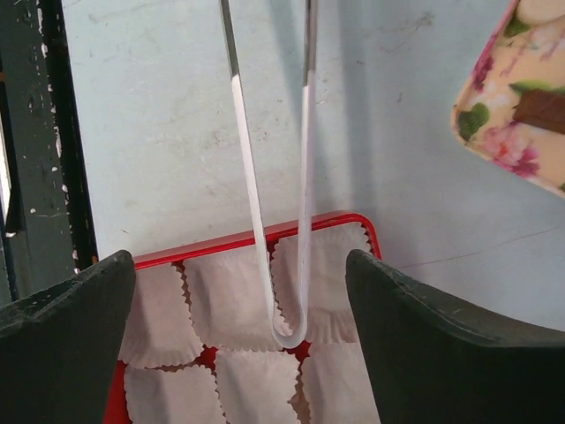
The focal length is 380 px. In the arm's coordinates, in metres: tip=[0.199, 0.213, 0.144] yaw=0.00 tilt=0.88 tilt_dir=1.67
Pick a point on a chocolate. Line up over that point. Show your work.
Chocolate: pixel (549, 110)
Where the gripper would land: (256, 240)
Gap right in the picture: about 0.187 m
Gap up in the picture: about 0.081 m
Picture right, in the arm's axes = (cos(yaw), sin(yaw)) = (cos(0.00), sin(0.00)) = (1.000, 0.000)
Picture up, in the arm's axes = (-sin(yaw), cos(yaw)) = (0.000, 1.000)
Move = gap right * picture right + gap up * picture up = 0.187 * (1.000, 0.000) + 0.081 * (0.000, 1.000) = (0.187, 0.081) m
New position = tip + move = (0.199, 0.213) + (0.187, 0.081) = (0.386, 0.294) m
Distance to move = sqrt(0.187^2 + 0.081^2) = 0.204 m
Already lined up (within 0.02 m)? 0.204 >= 0.02, so no
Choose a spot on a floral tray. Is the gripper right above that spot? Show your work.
Floral tray: pixel (552, 56)
Where the gripper would land: (256, 240)
Gap right in the picture: about 0.196 m
Gap up in the picture: about 0.120 m
Picture right, in the arm's axes = (cos(yaw), sin(yaw)) = (cos(0.00), sin(0.00)) = (1.000, 0.000)
Picture up, in the arm's axes = (-sin(yaw), cos(yaw)) = (0.000, 1.000)
Move = gap right * picture right + gap up * picture up = 0.196 * (1.000, 0.000) + 0.120 * (0.000, 1.000) = (0.196, 0.120) m
New position = tip + move = (0.199, 0.213) + (0.196, 0.120) = (0.395, 0.333) m
Distance to move = sqrt(0.196^2 + 0.120^2) = 0.230 m
Lined up (within 0.02 m)? 0.230 >= 0.02, so no
